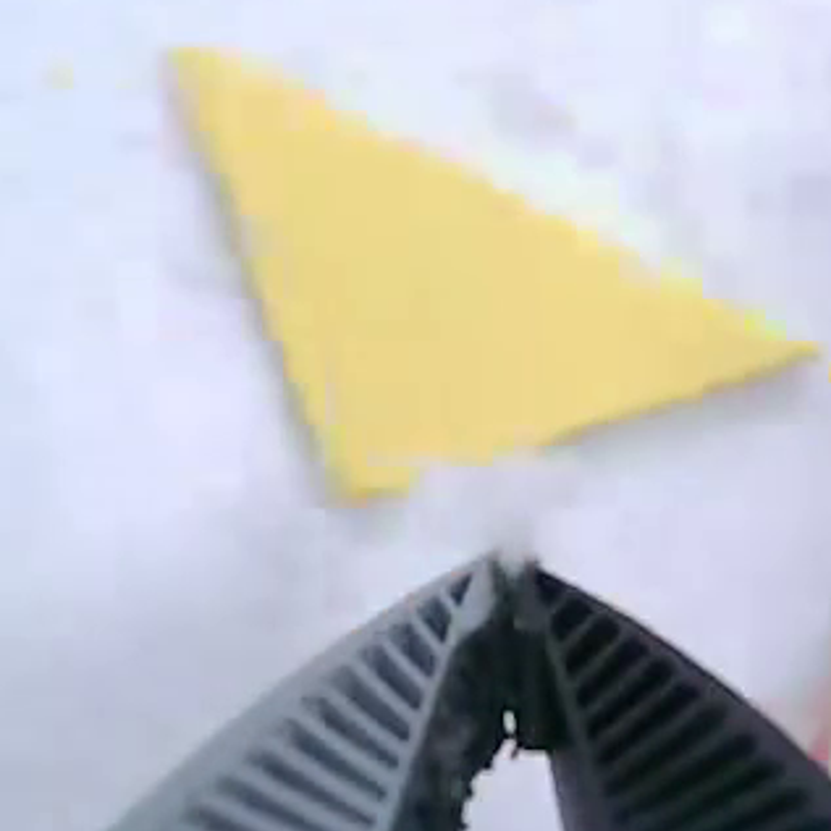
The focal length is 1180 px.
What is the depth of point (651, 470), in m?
0.163
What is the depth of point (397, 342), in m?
0.165
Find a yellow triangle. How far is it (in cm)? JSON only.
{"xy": [452, 323], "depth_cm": 16.5}
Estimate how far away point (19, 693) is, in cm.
16.9
